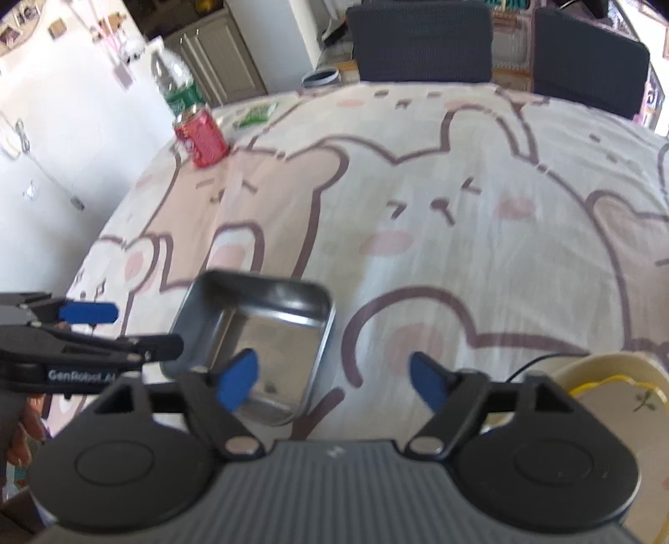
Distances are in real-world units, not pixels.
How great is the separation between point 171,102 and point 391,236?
454mm

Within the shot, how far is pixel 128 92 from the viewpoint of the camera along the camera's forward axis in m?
0.744

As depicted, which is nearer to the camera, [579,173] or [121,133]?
[579,173]

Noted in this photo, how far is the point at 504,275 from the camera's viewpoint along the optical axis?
0.242 m

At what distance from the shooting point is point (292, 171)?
0.381m

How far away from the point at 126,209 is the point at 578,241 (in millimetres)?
677

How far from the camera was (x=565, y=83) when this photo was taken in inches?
22.79

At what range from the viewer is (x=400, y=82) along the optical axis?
74.6 cm

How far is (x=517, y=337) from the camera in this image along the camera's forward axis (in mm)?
214

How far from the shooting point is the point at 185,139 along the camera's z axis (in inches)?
15.65

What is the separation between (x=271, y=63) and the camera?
5.813 ft

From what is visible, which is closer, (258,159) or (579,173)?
(579,173)

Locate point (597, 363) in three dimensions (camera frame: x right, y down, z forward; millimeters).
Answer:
(155, 47, 130)

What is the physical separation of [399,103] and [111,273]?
0.511 meters

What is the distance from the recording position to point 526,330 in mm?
214

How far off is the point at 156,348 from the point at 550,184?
0.396m

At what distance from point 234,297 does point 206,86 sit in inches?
103.05

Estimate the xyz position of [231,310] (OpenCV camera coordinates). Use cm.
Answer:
(-10.0, 2.6, 28.9)

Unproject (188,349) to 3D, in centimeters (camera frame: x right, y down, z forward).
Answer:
(-13.1, 5.9, 25.5)

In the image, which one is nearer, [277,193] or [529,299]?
[529,299]

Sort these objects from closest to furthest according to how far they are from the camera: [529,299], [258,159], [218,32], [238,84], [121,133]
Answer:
1. [529,299]
2. [258,159]
3. [121,133]
4. [218,32]
5. [238,84]

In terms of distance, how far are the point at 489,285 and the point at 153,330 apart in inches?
13.75

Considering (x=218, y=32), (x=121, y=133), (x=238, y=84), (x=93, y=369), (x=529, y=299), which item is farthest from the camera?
(x=238, y=84)
